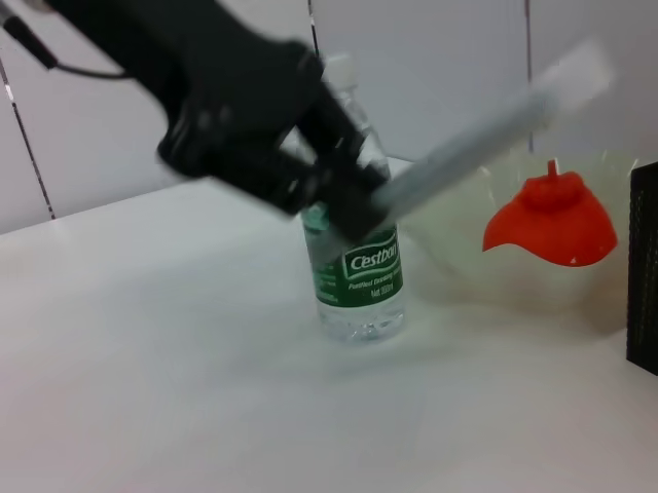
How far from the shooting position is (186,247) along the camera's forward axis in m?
0.64

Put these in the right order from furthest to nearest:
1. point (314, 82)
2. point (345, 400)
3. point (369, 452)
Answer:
point (345, 400)
point (369, 452)
point (314, 82)

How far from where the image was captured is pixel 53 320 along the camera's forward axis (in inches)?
20.57

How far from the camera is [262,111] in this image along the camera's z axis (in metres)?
0.27

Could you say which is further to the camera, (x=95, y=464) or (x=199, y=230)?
(x=199, y=230)

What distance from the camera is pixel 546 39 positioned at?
0.56 m

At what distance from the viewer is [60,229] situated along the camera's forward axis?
0.75 meters

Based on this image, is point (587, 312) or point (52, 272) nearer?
point (587, 312)

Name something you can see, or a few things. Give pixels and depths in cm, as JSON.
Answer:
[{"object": "translucent fruit plate", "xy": [453, 221], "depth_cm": 52.8}, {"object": "bottle", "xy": [356, 272], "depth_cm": 38.6}, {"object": "orange", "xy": [549, 216], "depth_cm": 42.4}]

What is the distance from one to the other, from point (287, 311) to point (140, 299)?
143mm

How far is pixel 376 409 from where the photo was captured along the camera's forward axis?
1.148 feet

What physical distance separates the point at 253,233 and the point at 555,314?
33.3 cm

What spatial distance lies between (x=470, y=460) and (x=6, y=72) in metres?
0.70

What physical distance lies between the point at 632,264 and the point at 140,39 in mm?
262

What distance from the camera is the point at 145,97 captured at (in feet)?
2.69

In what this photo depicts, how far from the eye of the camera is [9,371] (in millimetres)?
453

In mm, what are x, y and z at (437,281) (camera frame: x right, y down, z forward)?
(78, 26, 481)

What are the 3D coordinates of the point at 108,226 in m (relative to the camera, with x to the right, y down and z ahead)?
(-0.268, -0.026, 0.739)
